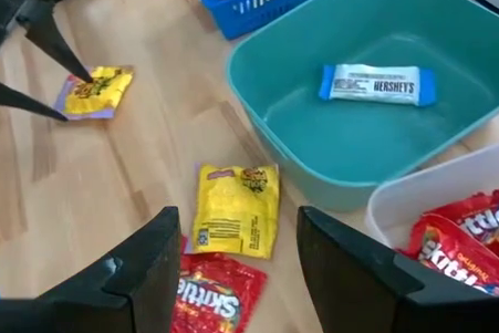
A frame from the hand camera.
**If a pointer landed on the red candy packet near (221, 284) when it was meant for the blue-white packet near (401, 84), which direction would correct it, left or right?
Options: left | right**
right

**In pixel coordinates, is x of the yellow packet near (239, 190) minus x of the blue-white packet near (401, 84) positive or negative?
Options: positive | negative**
negative

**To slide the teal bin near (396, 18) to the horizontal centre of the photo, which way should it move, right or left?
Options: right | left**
left

